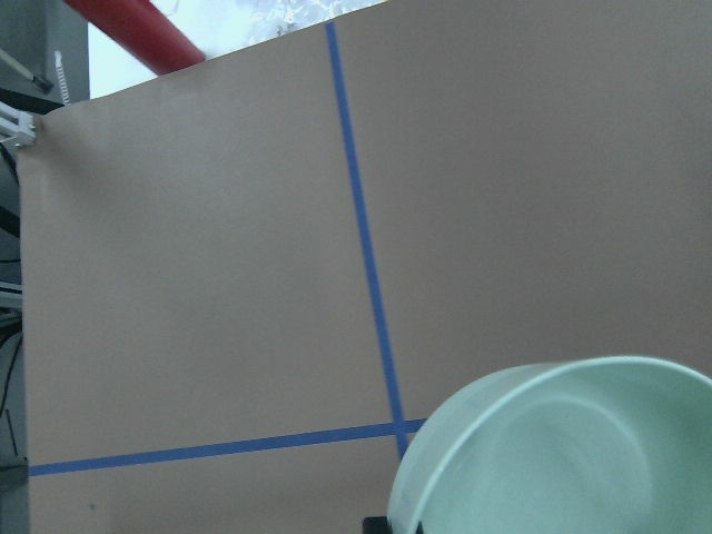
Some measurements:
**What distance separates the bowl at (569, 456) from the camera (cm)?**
20.6

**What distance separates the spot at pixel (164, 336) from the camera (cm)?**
51.0

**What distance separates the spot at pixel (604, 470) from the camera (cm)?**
20.5

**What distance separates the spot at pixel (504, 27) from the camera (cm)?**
46.4

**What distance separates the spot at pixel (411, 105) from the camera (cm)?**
47.7

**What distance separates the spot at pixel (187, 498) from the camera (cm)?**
47.3

